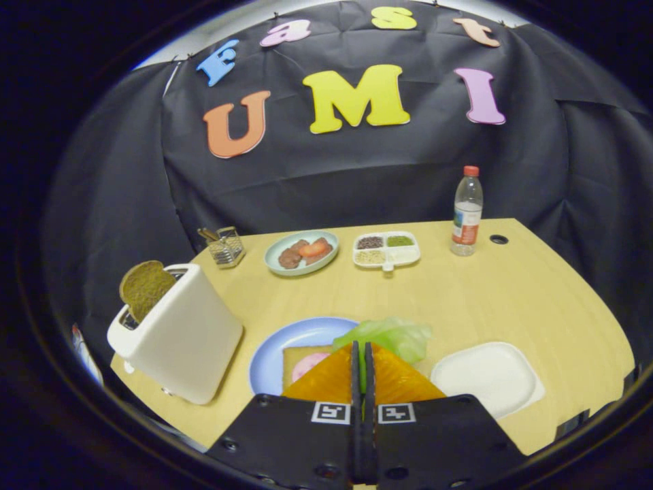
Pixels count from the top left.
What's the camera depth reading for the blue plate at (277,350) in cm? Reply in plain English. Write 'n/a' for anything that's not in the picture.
The estimated depth of the blue plate at (277,350) from the camera is 30.1 centimeters.
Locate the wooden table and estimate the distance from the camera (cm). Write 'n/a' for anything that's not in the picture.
(502,300), 28.9 centimeters
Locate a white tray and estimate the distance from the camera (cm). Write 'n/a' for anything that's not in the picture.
(486,378), 17.2 centimeters
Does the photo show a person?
no
